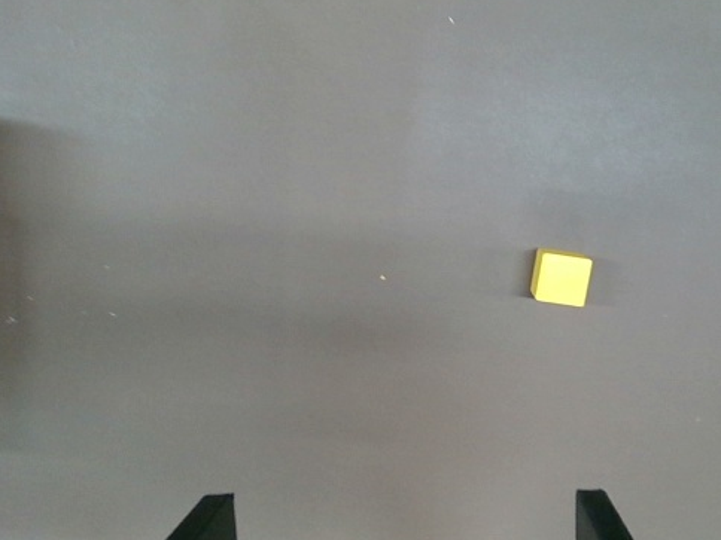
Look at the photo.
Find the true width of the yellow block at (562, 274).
about 5.5 centimeters
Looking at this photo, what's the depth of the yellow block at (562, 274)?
about 57.6 centimeters
